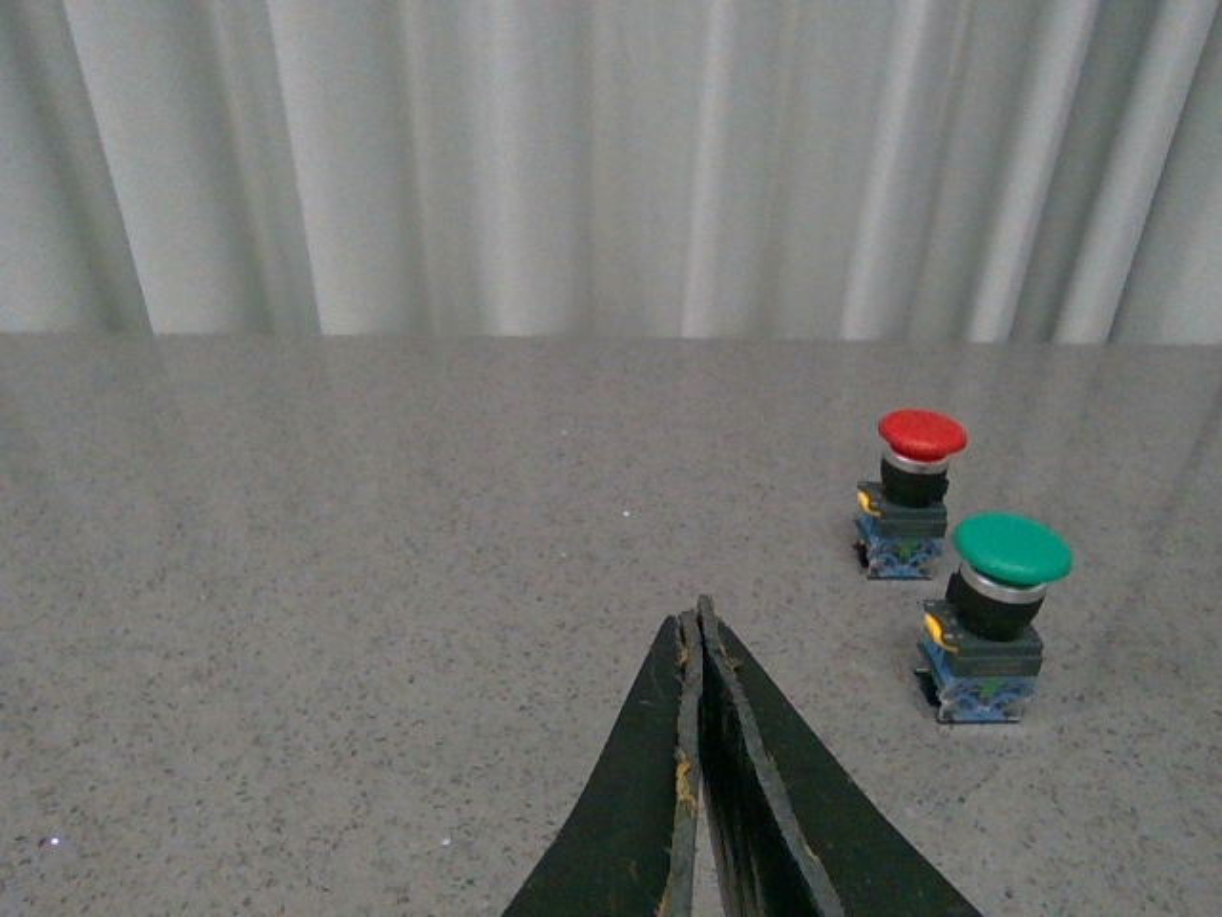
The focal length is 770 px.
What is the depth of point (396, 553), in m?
0.386
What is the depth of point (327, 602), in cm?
35.1
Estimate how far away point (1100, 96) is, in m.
0.589
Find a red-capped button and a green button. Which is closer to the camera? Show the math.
Red-capped button: at (919, 434), depth: about 33.9 cm
Green button: at (1020, 553), depth: about 26.0 cm
Compare the depths: 26.0 < 33.9
Answer: green button
